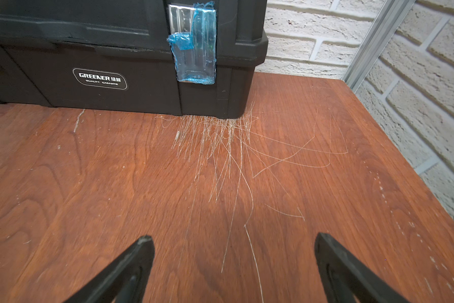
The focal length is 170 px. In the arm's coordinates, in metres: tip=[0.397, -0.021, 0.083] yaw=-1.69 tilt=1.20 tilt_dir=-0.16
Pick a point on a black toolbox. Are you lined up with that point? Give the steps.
Black toolbox: pixel (106, 50)
Going straight down, the gripper lands at: (228, 270)
Error right in the image ≈ -0.145 m
Error up in the image ≈ 0.164 m
Image right, in the arm's axes = (cos(yaw), sin(yaw)) = (cos(-1.69), sin(-1.69)) = (-0.119, -0.993)
Image up, in the arm's axes = (-sin(yaw), cos(yaw)) = (0.993, -0.119)
Move = error right × image right + error up × image up = -0.145 × (-0.119, -0.993) + 0.164 × (0.993, -0.119) = (0.180, 0.124) m
Target = tip + move = (0.397, -0.021) + (0.180, 0.124) = (0.577, 0.103) m
Length of the move = √(0.180² + 0.124²) = 0.219 m
Lined up (within 0.02 m)? 0.219 ≥ 0.02, so no
